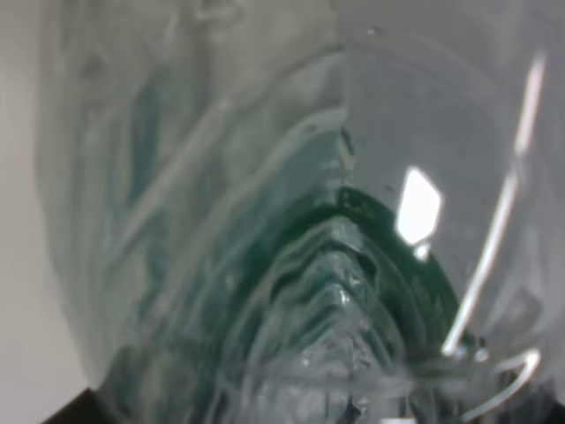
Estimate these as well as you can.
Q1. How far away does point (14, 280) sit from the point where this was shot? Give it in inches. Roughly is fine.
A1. 8 inches

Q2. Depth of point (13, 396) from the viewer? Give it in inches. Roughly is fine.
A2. 8 inches

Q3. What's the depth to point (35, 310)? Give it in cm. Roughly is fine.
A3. 21 centimeters

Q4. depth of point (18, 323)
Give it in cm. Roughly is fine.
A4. 21 centimeters

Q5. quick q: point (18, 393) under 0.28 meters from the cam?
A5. yes

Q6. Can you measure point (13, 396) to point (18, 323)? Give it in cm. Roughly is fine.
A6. 3 centimeters

